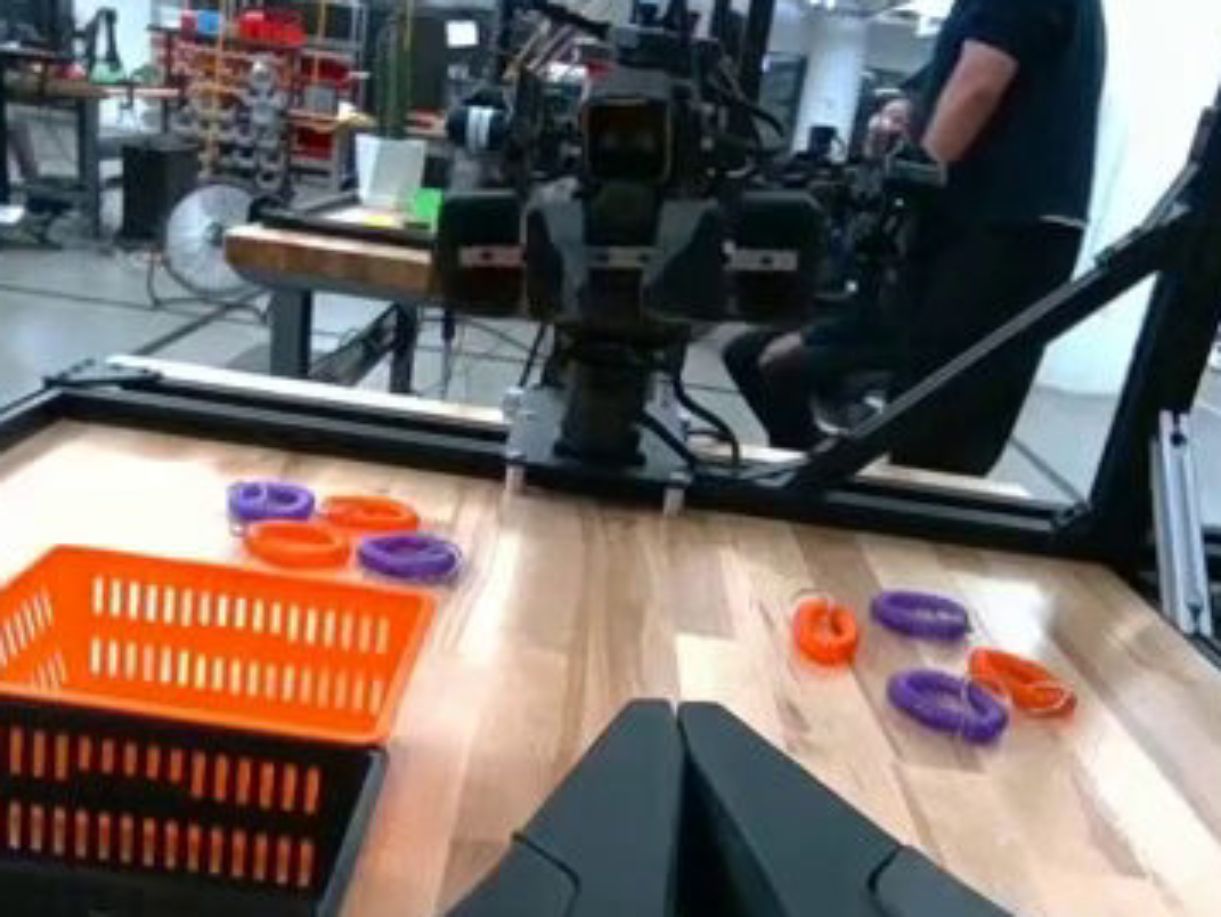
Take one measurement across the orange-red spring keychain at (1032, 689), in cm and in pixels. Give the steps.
Real span ~ 5.5 cm
Endpoints: (969, 657), (1070, 708)
Span in the image = sqrt((1070 - 969)**2 + (708 - 657)**2) = 113 px
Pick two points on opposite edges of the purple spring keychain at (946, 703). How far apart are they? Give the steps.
Real span ~ 5.7 cm
Endpoints: (889, 683), (1005, 725)
Span in the image = sqrt((1005 - 889)**2 + (725 - 683)**2) = 123 px
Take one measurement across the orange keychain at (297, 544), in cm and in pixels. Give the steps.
Real span ~ 5.6 cm
Endpoints: (244, 544), (350, 544)
Span in the image = 350 - 244 = 106 px
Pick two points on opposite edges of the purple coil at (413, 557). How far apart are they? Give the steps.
Real span ~ 5.4 cm
Endpoints: (360, 557), (460, 557)
Span in the image = 460 - 360 = 100 px
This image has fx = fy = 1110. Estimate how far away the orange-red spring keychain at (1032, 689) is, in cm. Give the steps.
Distance from the camera = focal length * real span / span in the image = 1110 * 5.5 / 113 = 54.0 cm
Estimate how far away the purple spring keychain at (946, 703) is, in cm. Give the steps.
Distance from the camera = focal length * real span / span in the image = 1110 * 5.7 / 123 = 51.4 cm
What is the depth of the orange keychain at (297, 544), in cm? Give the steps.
Distance from the camera = focal length * real span / span in the image = 1110 * 5.6 / 106 = 58.6 cm
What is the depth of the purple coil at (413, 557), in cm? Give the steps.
Distance from the camera = focal length * real span / span in the image = 1110 * 5.4 / 100 = 59.9 cm
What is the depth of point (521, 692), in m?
0.498
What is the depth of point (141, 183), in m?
3.389
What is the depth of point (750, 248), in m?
0.557
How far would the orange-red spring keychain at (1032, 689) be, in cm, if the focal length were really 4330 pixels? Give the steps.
Distance from the camera = focal length * real span / span in the image = 4330 * 5.5 / 113 = 210.8 cm
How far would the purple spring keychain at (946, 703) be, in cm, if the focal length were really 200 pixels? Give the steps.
Distance from the camera = focal length * real span / span in the image = 200 * 5.7 / 123 = 9.3 cm
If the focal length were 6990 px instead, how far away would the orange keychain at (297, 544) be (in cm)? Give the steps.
Distance from the camera = focal length * real span / span in the image = 6990 * 5.6 / 106 = 369.3 cm
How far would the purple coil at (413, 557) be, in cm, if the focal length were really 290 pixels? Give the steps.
Distance from the camera = focal length * real span / span in the image = 290 * 5.4 / 100 = 15.7 cm
